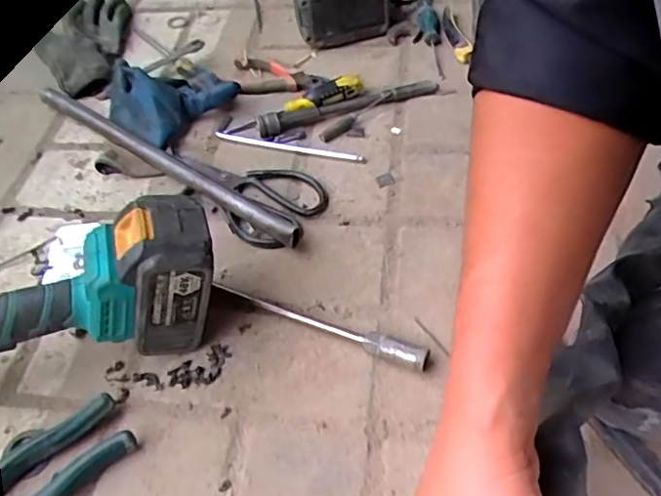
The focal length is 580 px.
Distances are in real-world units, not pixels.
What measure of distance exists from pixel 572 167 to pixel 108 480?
365 mm

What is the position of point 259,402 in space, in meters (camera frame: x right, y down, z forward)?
(-0.054, 0.117, 0.441)

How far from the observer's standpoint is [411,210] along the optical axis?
55.8 centimetres

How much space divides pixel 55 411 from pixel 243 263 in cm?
19.3

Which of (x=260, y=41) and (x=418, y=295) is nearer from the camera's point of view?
(x=418, y=295)

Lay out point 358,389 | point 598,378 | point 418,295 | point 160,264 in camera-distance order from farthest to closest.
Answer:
point 418,295 → point 358,389 → point 160,264 → point 598,378

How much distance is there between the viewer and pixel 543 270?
26.6 cm

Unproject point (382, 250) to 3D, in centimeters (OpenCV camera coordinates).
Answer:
(4.7, 0.2, 53.2)

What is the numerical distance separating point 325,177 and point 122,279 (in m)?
0.26

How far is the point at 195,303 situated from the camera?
0.43 metres

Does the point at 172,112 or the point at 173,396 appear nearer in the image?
the point at 173,396

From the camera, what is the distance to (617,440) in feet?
1.26

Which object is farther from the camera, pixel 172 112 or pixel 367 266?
pixel 172 112

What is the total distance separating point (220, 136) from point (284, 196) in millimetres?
116

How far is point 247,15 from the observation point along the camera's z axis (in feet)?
2.74

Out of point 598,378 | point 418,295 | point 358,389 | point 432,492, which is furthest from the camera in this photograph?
point 418,295

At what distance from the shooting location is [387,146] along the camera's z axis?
62.6 cm

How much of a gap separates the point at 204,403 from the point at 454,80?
0.48m

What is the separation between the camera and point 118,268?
39.9cm

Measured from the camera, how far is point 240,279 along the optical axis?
51.8 cm

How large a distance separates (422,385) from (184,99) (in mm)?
405

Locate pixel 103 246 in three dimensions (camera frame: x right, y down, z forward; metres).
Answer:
(-0.160, -0.001, 0.408)

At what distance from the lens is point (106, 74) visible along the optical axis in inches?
27.94
